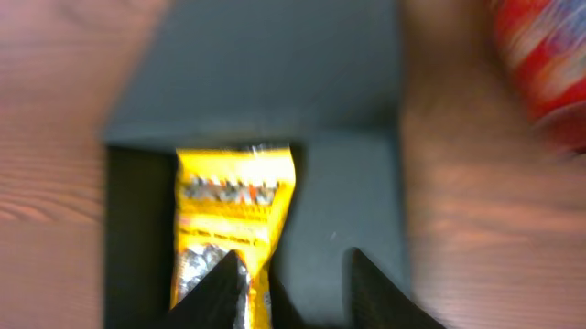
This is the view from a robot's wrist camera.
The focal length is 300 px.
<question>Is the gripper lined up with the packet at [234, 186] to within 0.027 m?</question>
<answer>No.</answer>
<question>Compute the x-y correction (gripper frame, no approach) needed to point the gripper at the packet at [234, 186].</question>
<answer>Left by 0.045 m; down by 0.043 m.</answer>
